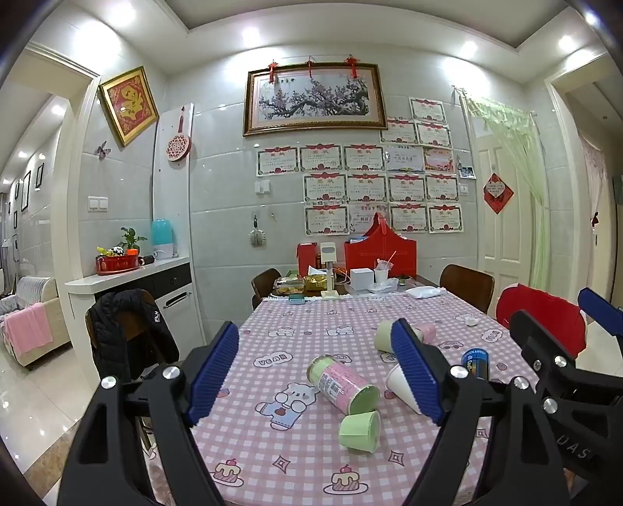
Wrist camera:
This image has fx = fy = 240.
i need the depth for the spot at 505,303 It's about 71.0 centimetres away.
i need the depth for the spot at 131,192 It's about 127.1 centimetres away.
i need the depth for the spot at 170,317 It's about 127.6 centimetres away.
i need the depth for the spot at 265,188 It's about 149.9 centimetres away.
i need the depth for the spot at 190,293 It's about 155.3 centimetres away.
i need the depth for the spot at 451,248 It's about 148.8 centimetres away.
